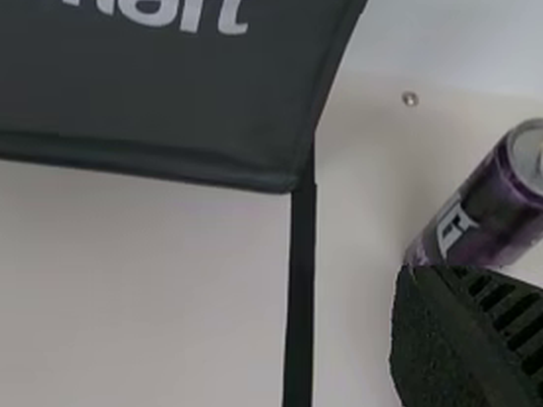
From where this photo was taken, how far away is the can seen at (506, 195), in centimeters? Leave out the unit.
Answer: 44.4
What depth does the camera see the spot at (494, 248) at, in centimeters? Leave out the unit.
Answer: 48.2
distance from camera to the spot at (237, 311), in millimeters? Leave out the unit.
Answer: 521
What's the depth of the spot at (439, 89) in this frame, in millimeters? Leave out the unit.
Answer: 660
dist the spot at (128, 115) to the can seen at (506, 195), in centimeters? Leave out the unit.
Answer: 23.1
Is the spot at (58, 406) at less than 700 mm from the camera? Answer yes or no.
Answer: Yes.
